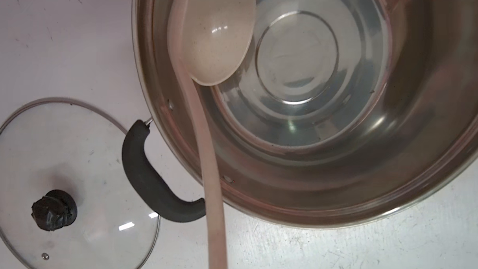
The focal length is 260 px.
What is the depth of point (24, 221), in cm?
37.1
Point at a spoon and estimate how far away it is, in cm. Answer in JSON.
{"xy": [212, 14], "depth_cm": 21.8}
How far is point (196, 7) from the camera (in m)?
0.20
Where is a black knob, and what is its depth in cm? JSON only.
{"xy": [55, 210], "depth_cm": 30.7}
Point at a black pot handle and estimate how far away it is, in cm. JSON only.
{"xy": [176, 210], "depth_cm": 20.4}
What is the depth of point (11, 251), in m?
0.38
